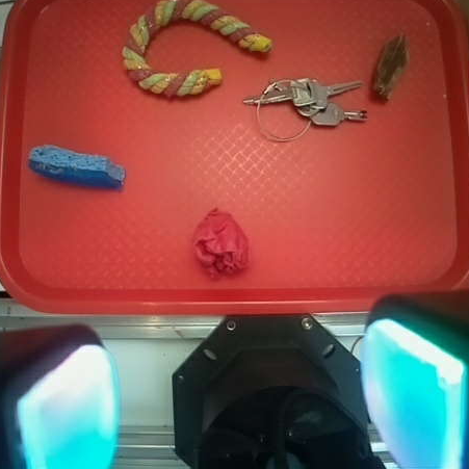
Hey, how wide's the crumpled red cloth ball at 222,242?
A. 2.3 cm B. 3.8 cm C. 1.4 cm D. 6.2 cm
B. 3.8 cm
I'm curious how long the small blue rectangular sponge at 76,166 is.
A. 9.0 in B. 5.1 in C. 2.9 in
C. 2.9 in
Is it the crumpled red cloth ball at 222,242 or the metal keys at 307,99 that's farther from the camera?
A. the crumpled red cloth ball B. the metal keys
B. the metal keys
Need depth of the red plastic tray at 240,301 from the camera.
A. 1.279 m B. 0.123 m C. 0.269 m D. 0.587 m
C. 0.269 m
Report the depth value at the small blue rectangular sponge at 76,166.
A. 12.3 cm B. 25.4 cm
B. 25.4 cm
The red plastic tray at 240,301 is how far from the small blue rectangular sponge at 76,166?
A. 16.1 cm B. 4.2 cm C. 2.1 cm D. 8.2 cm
A. 16.1 cm
